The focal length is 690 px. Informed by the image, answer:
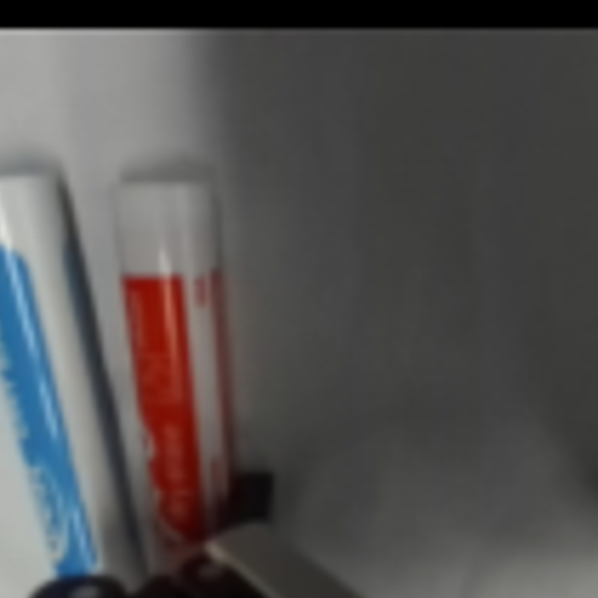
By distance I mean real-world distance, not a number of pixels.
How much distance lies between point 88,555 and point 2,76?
9.4 cm

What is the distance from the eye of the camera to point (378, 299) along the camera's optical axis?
141 millimetres

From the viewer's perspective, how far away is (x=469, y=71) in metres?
0.135

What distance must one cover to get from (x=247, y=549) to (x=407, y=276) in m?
0.065

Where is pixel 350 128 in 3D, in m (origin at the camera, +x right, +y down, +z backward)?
(0.010, -0.032, -0.137)

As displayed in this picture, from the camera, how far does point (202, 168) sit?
0.139 meters

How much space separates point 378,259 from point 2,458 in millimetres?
92

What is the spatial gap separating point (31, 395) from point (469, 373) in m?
0.088

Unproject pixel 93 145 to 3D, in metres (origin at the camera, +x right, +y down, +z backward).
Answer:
(-0.039, -0.029, -0.139)

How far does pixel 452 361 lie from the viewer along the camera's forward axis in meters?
0.143

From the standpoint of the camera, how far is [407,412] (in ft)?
0.474

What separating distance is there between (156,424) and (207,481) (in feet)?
0.050

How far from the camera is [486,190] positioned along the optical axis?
138 millimetres

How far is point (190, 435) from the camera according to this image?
0.132 m

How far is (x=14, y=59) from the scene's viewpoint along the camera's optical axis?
0.137m

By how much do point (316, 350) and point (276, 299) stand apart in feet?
0.044

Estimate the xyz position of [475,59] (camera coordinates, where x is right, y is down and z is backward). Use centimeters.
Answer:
(3.3, -4.4, -13.4)

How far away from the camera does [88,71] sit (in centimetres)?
13.7
